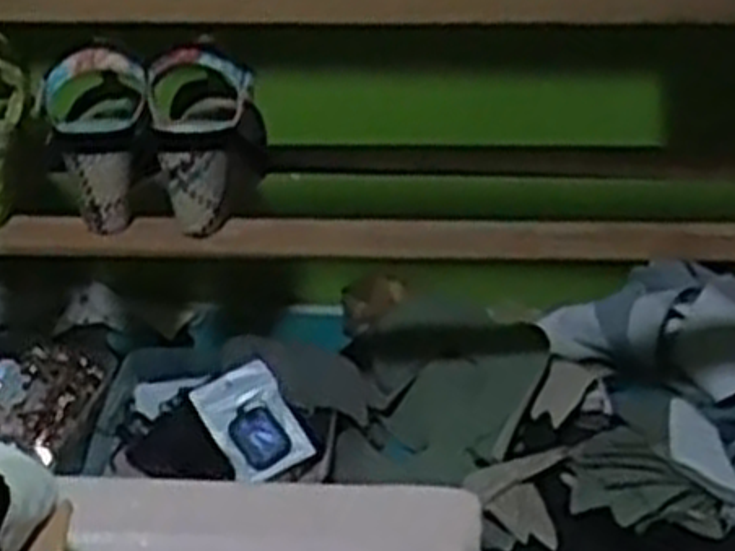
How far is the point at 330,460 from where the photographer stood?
1006mm

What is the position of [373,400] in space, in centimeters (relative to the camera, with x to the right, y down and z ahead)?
(0.5, 11.2, 112.0)

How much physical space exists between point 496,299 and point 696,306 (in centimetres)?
19.1

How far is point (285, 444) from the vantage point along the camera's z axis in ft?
3.302

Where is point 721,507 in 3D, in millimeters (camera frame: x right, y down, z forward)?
(286, 188, 1026)

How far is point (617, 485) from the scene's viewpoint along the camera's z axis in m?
1.037

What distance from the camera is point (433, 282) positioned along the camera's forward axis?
1237 mm

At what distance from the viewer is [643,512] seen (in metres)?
1.028

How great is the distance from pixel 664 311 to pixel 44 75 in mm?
618

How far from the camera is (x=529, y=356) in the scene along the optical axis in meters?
1.097

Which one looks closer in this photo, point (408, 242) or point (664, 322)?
point (408, 242)

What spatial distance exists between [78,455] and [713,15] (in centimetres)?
60.0

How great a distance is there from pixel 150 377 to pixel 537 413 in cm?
34.4

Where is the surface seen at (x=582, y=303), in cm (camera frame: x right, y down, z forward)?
(21.1, 2.7, 123.0)

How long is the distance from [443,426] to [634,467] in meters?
0.169

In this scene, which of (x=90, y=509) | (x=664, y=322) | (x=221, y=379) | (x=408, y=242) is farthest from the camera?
(x=664, y=322)

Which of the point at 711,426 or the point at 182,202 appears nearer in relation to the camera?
the point at 182,202

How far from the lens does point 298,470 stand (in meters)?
1.005

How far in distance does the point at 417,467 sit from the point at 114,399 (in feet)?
0.892

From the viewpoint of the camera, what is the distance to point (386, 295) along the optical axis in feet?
4.128

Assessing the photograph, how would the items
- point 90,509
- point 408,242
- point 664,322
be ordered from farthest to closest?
point 664,322
point 408,242
point 90,509

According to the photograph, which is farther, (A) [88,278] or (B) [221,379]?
(A) [88,278]

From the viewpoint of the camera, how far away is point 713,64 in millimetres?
969
